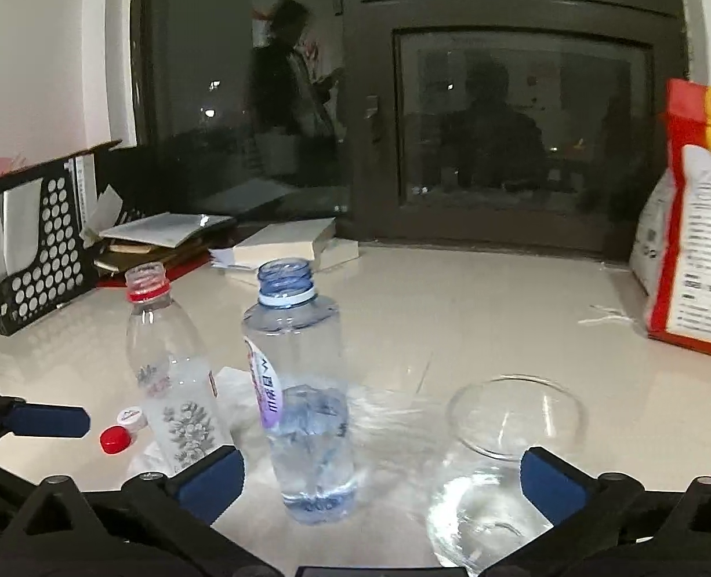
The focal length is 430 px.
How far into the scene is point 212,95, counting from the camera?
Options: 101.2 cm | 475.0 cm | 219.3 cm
101.2 cm

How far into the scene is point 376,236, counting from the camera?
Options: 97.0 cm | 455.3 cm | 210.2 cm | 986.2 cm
97.0 cm

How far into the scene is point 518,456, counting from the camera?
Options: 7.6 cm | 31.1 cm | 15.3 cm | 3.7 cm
31.1 cm

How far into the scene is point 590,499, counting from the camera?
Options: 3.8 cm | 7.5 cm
7.5 cm

